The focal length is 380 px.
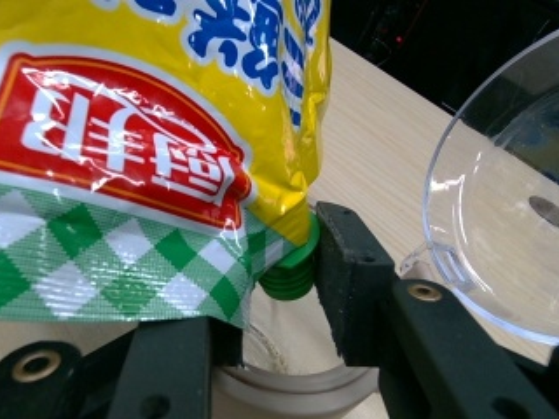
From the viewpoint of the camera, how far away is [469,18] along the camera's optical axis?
66.72 inches

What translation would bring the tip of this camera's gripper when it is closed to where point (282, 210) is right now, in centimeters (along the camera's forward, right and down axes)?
(-3.4, 0.1, -0.6)

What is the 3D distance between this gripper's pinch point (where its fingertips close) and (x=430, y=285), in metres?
0.05

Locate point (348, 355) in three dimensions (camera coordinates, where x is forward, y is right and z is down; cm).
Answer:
(8.1, 1.4, 3.1)

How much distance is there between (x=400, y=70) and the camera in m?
1.95

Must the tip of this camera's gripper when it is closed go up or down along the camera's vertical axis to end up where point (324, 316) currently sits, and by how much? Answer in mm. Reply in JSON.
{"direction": "down", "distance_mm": 57}

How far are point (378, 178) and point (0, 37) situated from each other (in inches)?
12.98

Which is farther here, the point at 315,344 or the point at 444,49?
the point at 444,49

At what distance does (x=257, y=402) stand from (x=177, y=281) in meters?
0.03

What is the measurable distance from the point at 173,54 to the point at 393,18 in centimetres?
207.8

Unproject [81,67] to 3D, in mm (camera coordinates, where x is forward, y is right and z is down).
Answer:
(55, -30, -22)

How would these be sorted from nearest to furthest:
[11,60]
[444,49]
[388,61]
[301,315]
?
[11,60] < [301,315] < [444,49] < [388,61]

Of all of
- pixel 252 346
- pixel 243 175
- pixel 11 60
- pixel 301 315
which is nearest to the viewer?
pixel 11 60

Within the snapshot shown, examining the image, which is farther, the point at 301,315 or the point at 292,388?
the point at 301,315

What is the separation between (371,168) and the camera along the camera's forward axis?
14.29 inches

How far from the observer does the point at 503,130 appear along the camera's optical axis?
12.4 cm

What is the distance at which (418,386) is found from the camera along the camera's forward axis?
2.65 inches

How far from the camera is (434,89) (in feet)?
6.03

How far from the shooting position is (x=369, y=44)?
1875 mm

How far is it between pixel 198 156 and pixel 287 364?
6.36 inches

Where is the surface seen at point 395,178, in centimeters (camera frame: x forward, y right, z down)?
(36.4, 10.7, -2.8)

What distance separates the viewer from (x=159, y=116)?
6.2cm

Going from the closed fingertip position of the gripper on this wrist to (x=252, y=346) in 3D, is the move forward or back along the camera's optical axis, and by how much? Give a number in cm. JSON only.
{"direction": "forward", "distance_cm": 8.4}

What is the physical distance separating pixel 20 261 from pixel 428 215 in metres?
0.12

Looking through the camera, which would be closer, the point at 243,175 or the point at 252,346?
the point at 243,175

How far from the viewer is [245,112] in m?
0.07

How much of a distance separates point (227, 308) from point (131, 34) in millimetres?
49
